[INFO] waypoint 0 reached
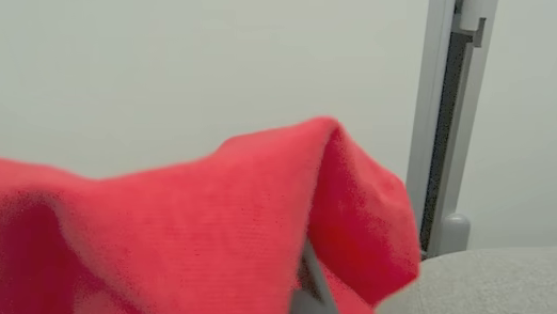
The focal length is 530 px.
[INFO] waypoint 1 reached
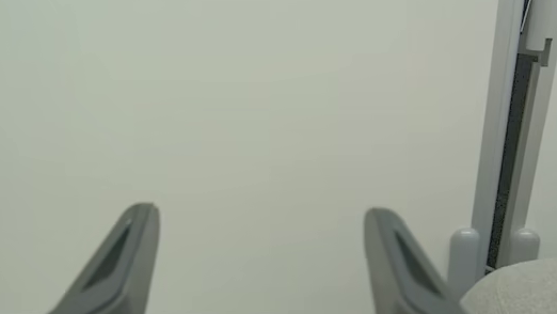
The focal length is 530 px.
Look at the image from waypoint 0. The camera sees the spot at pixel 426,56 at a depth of 64.2 centimetres.
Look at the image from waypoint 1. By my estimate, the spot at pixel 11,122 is 72.7 centimetres from the camera.
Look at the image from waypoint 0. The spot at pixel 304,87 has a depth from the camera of 65.0 centimetres.
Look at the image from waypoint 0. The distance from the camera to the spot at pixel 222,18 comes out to 61.8 centimetres.
